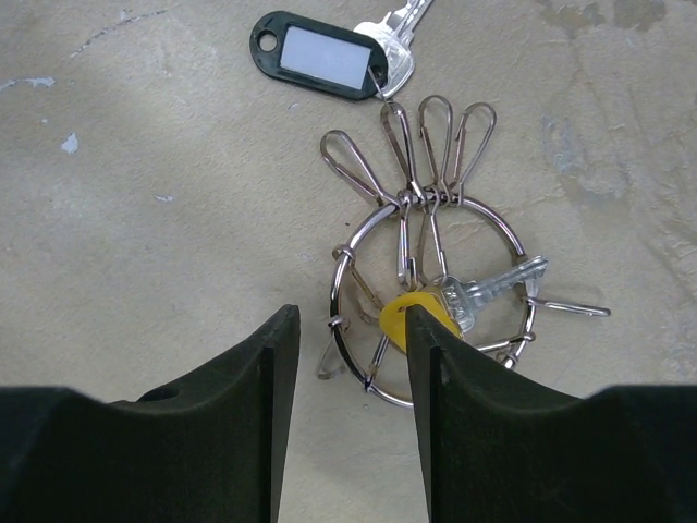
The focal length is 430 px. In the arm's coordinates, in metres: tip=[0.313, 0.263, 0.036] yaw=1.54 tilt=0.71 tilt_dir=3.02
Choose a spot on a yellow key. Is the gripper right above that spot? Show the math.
Yellow key: pixel (393, 316)
Going straight down, the gripper lands at: (348, 295)
Error right in the image ≈ 0.015 m
Error up in the image ≈ -0.004 m
Image right, in the arm's axes = (cos(yaw), sin(yaw)) = (cos(1.54), sin(1.54)) = (0.031, 1.000)
Image up, in the arm's axes = (-sin(yaw), cos(yaw)) = (-1.000, 0.031)
Move = error right * image right + error up * image up = 0.015 * (0.031, 1.000) + (-0.004) * (-1.000, 0.031) = (0.004, 0.015) m
Goal = tip + move = (0.313, 0.263) + (0.004, 0.015) = (0.317, 0.278) m
Distance to move = sqrt(0.004^2 + 0.015^2) = 0.016 m
Lined up (within 0.02 m)? 0.016 < 0.02, so yes
